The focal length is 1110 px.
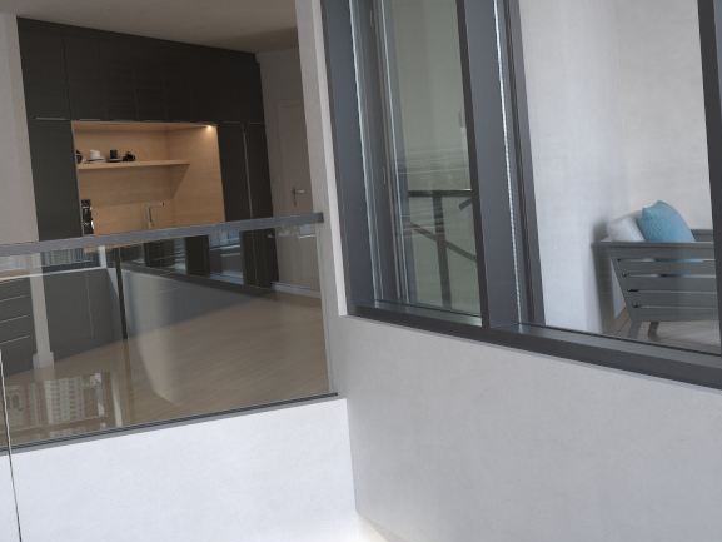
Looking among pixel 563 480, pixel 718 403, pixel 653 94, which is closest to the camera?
pixel 718 403

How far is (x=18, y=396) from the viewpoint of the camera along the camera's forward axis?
15.7 feet

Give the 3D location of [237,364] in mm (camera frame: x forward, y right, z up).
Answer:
(5230, -586, -443)

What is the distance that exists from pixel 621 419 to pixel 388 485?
178cm

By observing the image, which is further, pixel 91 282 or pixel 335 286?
pixel 335 286

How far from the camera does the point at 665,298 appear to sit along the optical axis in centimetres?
348

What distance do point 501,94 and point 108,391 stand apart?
2209mm

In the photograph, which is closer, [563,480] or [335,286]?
[563,480]

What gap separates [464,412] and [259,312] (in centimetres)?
132

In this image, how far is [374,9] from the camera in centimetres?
500

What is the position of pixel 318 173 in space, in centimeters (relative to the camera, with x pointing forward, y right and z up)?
(536, -21, 47)

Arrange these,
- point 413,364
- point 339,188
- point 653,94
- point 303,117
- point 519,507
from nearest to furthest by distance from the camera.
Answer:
point 653,94 < point 519,507 < point 413,364 < point 339,188 < point 303,117

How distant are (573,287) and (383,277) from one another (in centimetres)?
147

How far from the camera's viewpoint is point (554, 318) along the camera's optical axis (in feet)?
13.2

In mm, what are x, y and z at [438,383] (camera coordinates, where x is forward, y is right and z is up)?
(4506, 308, -450)

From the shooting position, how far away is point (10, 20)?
8.17m

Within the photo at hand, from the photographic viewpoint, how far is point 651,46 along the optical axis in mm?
3400

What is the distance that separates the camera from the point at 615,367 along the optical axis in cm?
354

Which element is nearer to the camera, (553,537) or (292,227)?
(553,537)

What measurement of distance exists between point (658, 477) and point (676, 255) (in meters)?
0.66

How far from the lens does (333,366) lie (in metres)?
5.46

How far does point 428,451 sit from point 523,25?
5.83ft

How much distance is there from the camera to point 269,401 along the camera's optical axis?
5309 millimetres
